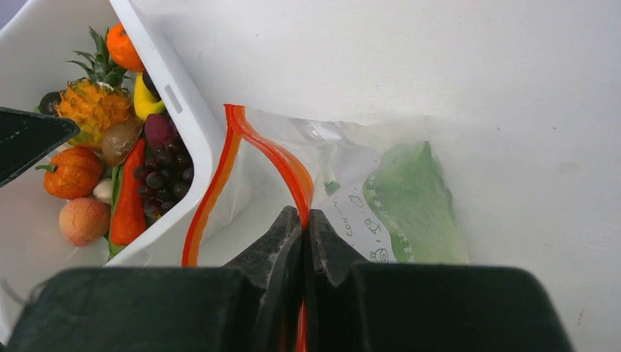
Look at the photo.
How far must you still advance to be level with the small pumpkin seen at (69, 173)? Reply in plain English.
Answer: The approach-axis offset between the TCP and the small pumpkin seen at (69, 173) is 200 millimetres.
At what distance from the camera does the lettuce seen at (418, 199) appear? Reply in plain English.
Answer: From where the picture was taken, the lettuce seen at (418, 199) is about 335 millimetres away.
Left or right of the claw is the lettuce seen at (418, 199)? Reply in plain English.
Answer: To center on the lettuce seen at (418, 199), the arm must translate right.
Is the target, the small pumpkin seen at (69, 173), left or right of where the fingers are? Reply in plain English.
Answer: In this image, the small pumpkin seen at (69, 173) sits on the gripper's left.
